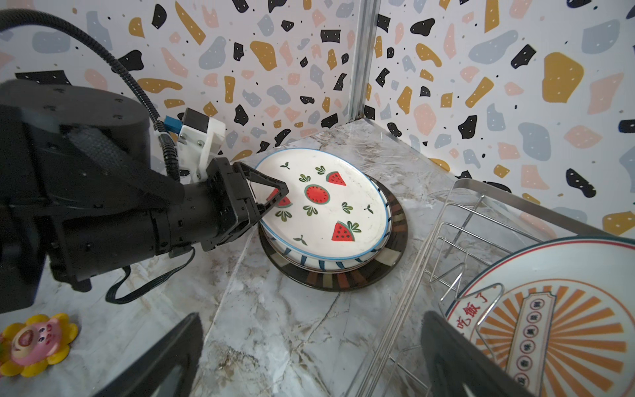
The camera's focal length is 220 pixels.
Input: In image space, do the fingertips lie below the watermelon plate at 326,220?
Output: yes
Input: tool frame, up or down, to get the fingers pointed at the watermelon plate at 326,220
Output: down
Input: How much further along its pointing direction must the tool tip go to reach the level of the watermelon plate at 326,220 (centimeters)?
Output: 20.5 centimeters
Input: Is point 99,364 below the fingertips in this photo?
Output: yes
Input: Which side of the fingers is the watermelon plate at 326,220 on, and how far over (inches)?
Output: 0.9 inches to the right
